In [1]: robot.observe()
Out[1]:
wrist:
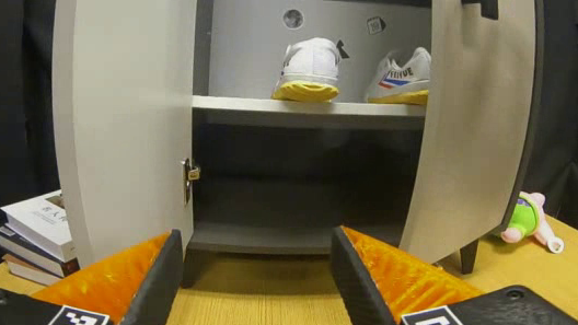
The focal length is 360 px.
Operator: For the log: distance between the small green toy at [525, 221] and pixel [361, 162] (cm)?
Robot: The vector from the small green toy at [525, 221] to pixel [361, 162] has a length of 35.5 cm.
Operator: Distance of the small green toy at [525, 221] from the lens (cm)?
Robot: The camera depth at the small green toy at [525, 221] is 53.7 cm.
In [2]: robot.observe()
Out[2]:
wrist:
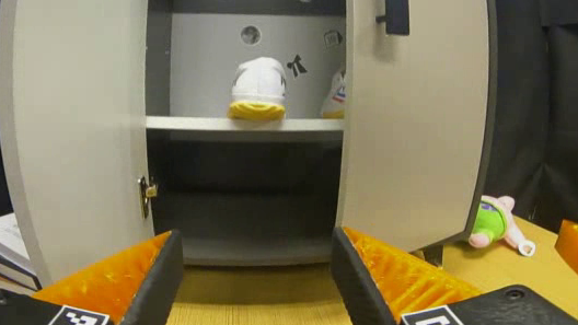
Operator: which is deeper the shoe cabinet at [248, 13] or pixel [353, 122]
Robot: Comparing how far the shoe cabinet at [248, 13] and pixel [353, 122] are from the camera, the farther is the shoe cabinet at [248, 13].
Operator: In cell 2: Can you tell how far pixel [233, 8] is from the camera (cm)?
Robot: Pixel [233, 8] has a depth from the camera of 60.2 cm.
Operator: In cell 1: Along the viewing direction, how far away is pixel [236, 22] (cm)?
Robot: Pixel [236, 22] sits 60.4 cm from the camera.
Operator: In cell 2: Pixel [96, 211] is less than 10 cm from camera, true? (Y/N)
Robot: N
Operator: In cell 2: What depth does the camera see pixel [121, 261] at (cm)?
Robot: The depth of pixel [121, 261] is 12.4 cm.
